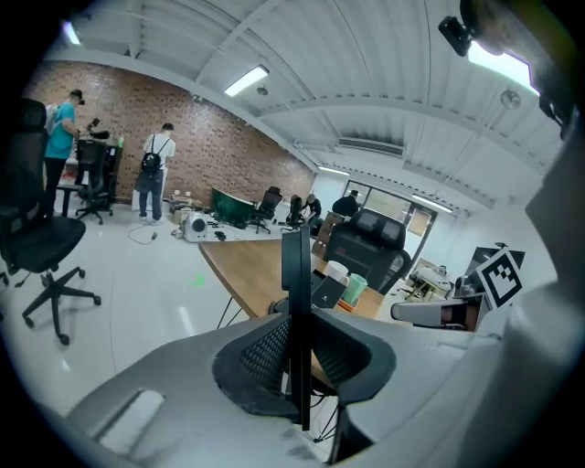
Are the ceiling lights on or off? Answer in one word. On
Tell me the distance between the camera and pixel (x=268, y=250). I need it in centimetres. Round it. 66 cm
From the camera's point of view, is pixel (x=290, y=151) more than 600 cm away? no
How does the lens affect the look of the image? Strong fisheye distortion with dark corners
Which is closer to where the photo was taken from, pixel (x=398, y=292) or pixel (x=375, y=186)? pixel (x=398, y=292)
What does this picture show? A wide fisheye view of a workspace with a wooden table, black office chairs, several people and a brick-patterned wall, with a gripper in the foreground.
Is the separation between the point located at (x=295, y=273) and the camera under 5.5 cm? no
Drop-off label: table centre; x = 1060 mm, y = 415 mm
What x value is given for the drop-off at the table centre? The x value given for the drop-off is 1060 mm.
